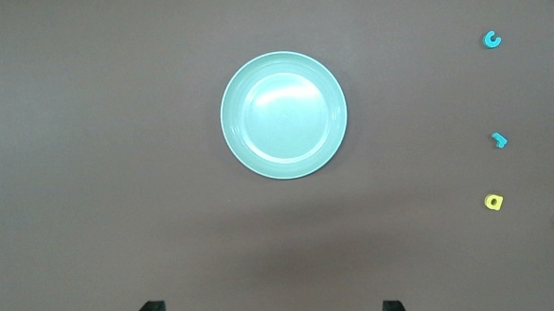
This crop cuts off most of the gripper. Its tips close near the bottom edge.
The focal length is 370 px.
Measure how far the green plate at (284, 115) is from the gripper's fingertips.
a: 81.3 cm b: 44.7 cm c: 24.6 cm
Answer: b: 44.7 cm
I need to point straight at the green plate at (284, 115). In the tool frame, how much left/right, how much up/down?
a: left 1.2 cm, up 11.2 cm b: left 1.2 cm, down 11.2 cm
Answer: a: left 1.2 cm, up 11.2 cm
